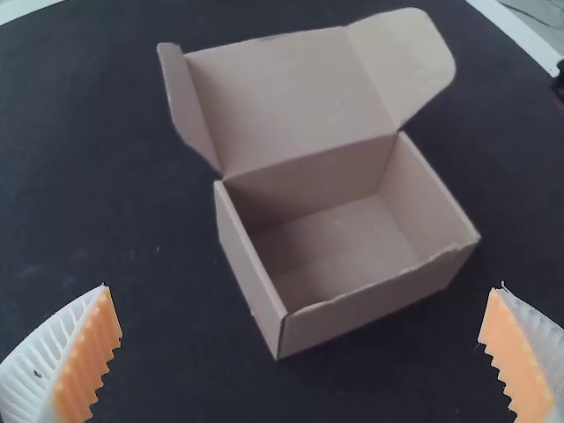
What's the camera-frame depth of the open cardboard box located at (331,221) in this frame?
Around 46.9 centimetres.
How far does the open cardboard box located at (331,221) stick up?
Around 16.8 centimetres.
